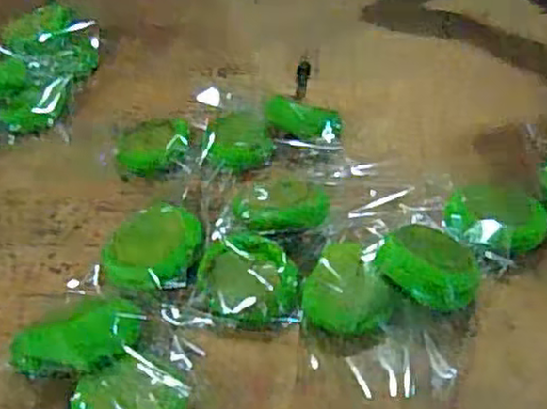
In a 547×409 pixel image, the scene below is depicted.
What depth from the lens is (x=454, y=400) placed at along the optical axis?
498mm

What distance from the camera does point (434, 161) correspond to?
27.22 inches

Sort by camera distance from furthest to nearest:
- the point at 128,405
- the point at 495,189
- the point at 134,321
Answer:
1. the point at 495,189
2. the point at 134,321
3. the point at 128,405

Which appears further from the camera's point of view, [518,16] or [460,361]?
[518,16]

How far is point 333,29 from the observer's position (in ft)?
3.026

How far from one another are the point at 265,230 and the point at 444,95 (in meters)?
0.309

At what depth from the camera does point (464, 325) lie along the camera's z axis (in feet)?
1.770

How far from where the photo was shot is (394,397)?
50.6 cm

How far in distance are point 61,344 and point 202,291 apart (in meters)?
0.114

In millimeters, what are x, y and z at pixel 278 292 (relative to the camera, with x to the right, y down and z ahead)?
(4, 69, 561)

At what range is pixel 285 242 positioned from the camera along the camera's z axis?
59.3 cm

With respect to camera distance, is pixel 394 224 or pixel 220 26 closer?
pixel 394 224

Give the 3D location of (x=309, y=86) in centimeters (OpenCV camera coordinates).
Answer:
(4.3, -14.0, 82.5)

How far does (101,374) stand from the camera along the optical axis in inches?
20.11

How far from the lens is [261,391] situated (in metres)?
0.517

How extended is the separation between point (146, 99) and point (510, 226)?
0.438 metres

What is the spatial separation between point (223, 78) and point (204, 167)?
0.210 m

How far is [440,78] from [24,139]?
0.476 meters

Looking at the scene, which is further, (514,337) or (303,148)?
(303,148)

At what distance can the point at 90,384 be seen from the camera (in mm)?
505

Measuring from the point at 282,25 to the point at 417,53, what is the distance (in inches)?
7.78

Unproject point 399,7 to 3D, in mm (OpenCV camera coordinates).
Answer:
(176, -274, 959)

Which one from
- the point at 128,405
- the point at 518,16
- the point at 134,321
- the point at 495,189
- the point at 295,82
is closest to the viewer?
the point at 128,405
